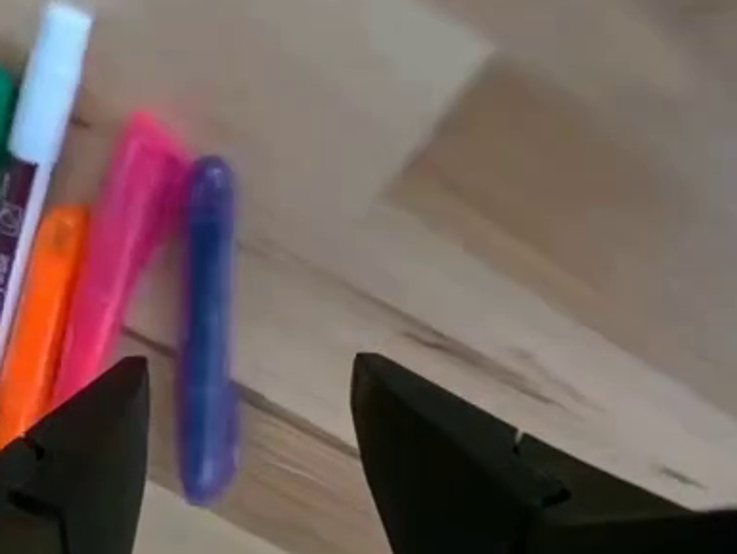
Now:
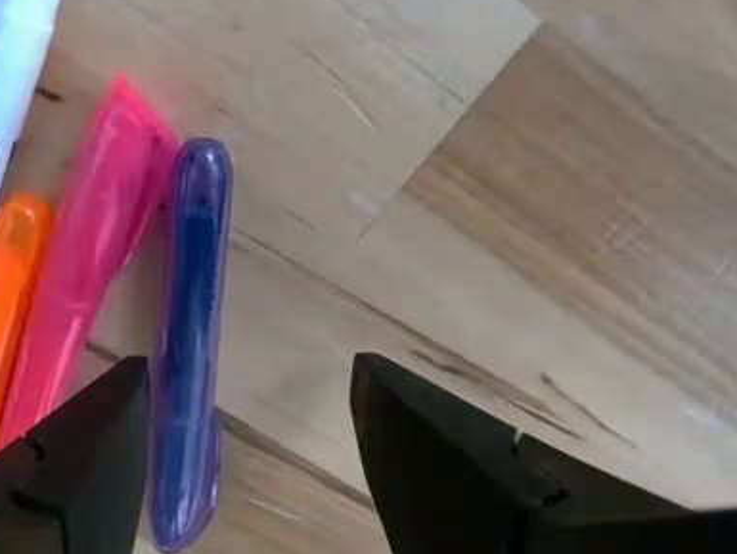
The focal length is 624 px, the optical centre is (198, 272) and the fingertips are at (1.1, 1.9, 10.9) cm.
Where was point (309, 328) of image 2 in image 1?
[310, 311]
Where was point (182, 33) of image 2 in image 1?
[190, 69]
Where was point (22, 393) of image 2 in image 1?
[67, 372]
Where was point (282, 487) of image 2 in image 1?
[296, 450]
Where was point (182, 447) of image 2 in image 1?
[205, 412]
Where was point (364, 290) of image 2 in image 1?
[357, 279]
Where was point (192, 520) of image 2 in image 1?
[217, 478]
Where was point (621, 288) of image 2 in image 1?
[585, 276]
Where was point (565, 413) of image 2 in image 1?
[541, 383]
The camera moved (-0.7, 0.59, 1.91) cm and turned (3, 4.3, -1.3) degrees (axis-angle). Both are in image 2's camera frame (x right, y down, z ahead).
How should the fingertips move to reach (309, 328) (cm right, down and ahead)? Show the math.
Same point in image 1: (310, 311)
Lens distortion: small
Corrected for the turn = (310, 311) rotated by (-3, -4.3, 1.3) degrees = (261, 345)
Parallax in x = 261 - 309 = -48 px
Pixels from centre = 261 - 198 = 63 px
Depth = (focal length × move right - pixels from centre × move ahead) / parallax = (624 × (-0.7) - 63 × 1.91) / (-48) = (-436.8 - 120.33) / (-48) = -557.13 / (-48) = 11.6 cm
Right of the camera = (x - centre x) × depth / focal length = (309 - 198) × 11.6 / 624 = 2.1 cm
Down from the camera = (y - centre y) × depth / focal length = (328 - 272) × 11.6 / 624 = 1.0 cm
From the fingertips = (right, down, depth) - fingertips = (2.1, 1.0, 11.6) - (1.1, 1.9, 10.9) = (1.0, -0.9, 0.7) cm
If I closed now, would that point be between the fingertips? maybe
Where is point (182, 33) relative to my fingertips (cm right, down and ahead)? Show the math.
Same point in image 1: (190, 69)
Lens distortion: small
Corrected for the turn = (190, 69) rotated by (-3, -4.3, 1.3) degrees = (148, 103)
Parallax in y = 103 - 33 = 70 px
Pixels from centre = 103 - 272 = -169 px
Depth = (focal length × move down - pixels from centre × move ahead) / parallax = (624 × 0.59 - (-169) × 1.91) / 70 = (368.16 - (-322.79)) / 70 = 690.95 / 70 = 9.9 cm
Right of the camera = (x - centre x) × depth / focal length = (182 - 198) × 9.9 / 624 = -0.3 cm
Down from the camera = (y - centre y) × depth / focal length = (33 - 272) × 9.9 / 624 = -3.8 cm
From the fingertips = (right, down, depth) - fingertips = (-0.3, -3.8, 9.9) - (1.1, 1.9, 10.9) = (-1.4, -5.7, -1.0) cm
If I closed now, would that point be between the fingertips? no
